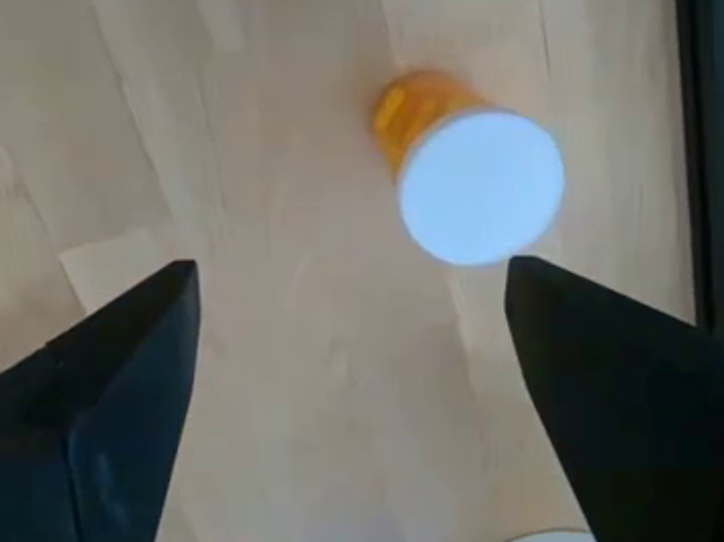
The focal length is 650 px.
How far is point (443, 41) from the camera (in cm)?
21.8
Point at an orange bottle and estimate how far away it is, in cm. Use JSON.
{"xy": [464, 170], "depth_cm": 17.3}
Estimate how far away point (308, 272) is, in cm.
24.5
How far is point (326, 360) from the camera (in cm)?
25.8
